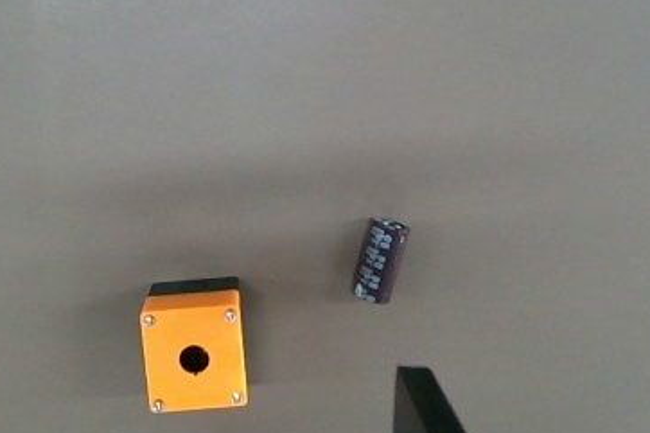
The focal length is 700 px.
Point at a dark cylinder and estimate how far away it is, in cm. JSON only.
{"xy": [385, 243], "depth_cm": 53.7}
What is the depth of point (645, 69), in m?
0.547
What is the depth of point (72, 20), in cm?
53.7
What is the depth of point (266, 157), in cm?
55.2
